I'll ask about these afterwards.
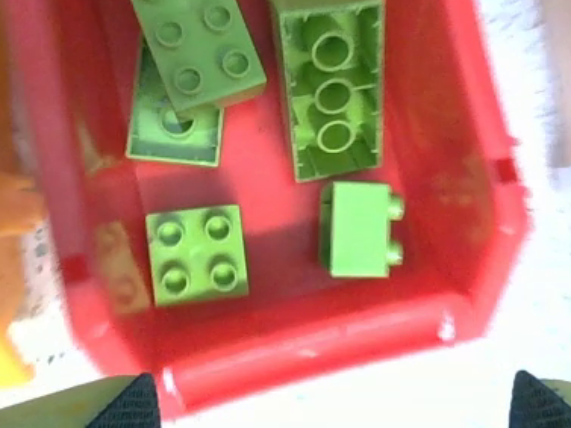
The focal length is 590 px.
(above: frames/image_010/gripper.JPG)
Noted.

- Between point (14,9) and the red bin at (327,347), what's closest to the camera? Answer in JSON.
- {"result": "point (14,9)"}
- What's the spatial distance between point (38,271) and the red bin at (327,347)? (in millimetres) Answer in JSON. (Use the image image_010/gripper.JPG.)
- {"result_mm": 110}
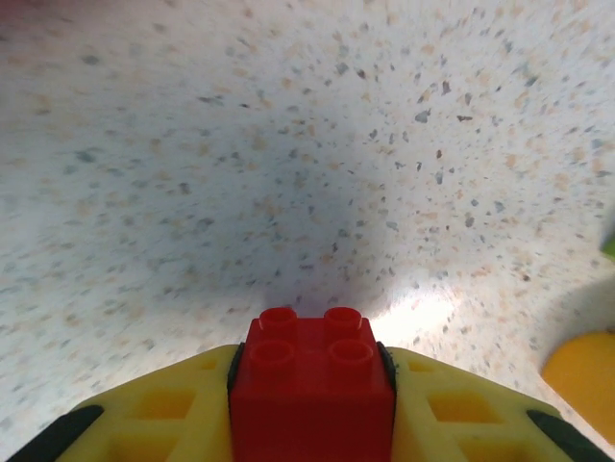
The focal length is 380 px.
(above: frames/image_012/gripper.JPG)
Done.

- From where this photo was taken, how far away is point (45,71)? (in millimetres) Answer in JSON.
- {"result_mm": 102}
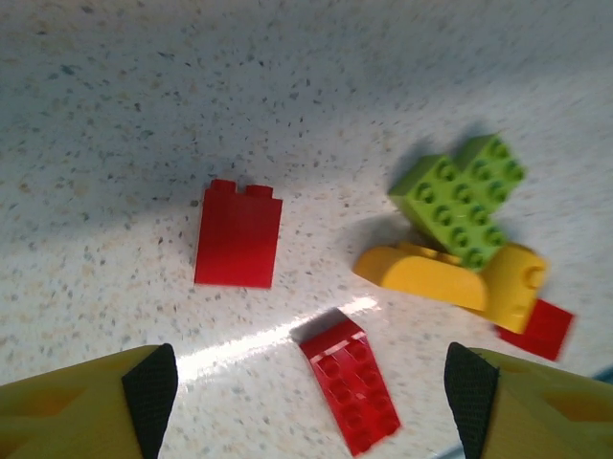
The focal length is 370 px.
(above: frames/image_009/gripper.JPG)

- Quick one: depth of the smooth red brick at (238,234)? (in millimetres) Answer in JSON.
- {"result_mm": 150}
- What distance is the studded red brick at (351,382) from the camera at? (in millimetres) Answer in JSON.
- {"result_mm": 187}
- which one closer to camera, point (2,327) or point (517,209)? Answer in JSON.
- {"result": "point (2,327)"}
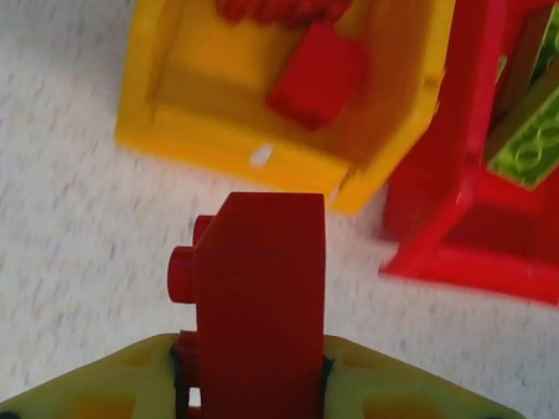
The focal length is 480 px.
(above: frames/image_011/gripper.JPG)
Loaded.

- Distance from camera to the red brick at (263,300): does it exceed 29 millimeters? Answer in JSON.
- {"result": true}
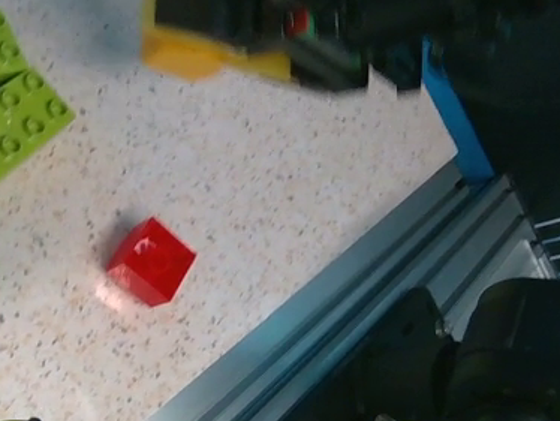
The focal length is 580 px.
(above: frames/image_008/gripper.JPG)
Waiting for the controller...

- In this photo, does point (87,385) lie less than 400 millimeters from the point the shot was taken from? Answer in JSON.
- {"result": true}
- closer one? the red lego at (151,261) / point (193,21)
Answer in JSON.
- {"result": "point (193,21)"}
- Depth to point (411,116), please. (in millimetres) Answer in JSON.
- {"result_mm": 526}
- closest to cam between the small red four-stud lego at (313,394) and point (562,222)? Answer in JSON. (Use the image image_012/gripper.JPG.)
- {"result": "small red four-stud lego at (313,394)"}
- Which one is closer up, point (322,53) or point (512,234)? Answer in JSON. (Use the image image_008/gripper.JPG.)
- {"result": "point (322,53)"}
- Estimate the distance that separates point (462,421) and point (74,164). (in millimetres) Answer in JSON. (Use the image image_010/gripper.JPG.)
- {"result_mm": 177}
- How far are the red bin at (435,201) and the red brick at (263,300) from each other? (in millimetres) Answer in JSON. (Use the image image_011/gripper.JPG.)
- {"result_mm": 156}
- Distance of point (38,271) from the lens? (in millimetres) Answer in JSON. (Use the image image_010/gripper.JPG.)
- {"result_mm": 221}
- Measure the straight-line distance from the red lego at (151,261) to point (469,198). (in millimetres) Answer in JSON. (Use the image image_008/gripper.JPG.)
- {"result_mm": 386}
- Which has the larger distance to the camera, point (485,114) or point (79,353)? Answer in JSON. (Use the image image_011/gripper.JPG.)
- {"result": "point (79,353)"}
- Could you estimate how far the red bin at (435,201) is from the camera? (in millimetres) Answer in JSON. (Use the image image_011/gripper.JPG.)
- {"result_mm": 211}
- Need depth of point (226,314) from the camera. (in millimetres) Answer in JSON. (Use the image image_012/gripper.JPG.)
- {"result_mm": 119}
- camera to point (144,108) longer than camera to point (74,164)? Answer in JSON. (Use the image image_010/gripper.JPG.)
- {"result": true}
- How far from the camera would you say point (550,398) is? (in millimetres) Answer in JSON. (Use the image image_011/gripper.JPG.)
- {"result_mm": 305}
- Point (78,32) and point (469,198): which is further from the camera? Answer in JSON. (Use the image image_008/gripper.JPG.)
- {"result": "point (469,198)"}
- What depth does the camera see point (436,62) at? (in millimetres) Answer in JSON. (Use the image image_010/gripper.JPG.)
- {"result_mm": 171}
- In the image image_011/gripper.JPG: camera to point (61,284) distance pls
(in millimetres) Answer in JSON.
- {"result_mm": 228}
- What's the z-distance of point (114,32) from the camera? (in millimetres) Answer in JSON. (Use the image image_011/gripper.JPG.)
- {"result_mm": 235}
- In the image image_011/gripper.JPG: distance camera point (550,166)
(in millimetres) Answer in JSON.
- {"result_mm": 272}
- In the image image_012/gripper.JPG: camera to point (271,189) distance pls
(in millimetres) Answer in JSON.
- {"result_mm": 110}
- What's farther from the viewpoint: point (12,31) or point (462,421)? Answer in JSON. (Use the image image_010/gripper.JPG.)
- {"result": "point (462,421)"}
